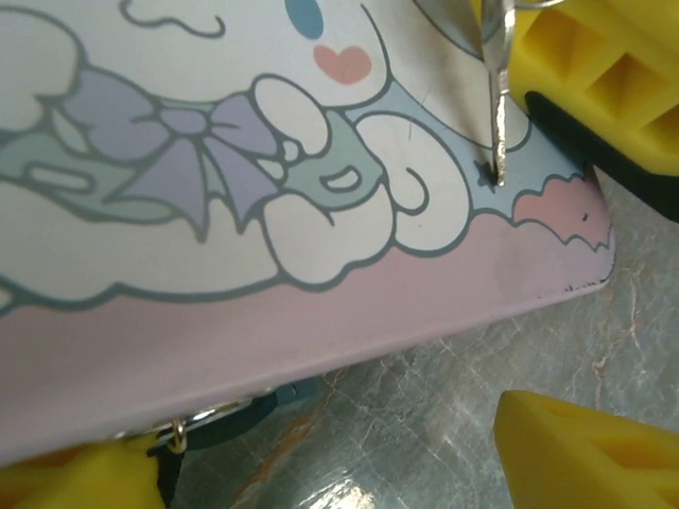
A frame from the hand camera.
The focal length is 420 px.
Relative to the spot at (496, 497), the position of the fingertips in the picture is higher.
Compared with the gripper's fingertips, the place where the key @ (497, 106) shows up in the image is higher.
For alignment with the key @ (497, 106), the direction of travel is right.
